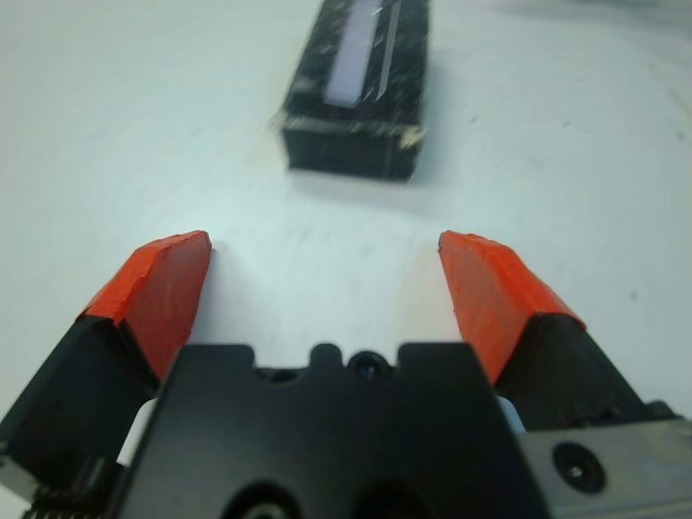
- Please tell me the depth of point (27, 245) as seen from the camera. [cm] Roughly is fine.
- 13 cm.
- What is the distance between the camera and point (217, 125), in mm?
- About 161 mm from the camera.
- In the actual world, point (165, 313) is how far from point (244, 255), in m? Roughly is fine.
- I'd say 0.04 m.
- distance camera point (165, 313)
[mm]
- Estimated at 94 mm.
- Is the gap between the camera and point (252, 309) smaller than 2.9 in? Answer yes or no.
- No.
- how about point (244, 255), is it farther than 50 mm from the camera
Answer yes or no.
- Yes.
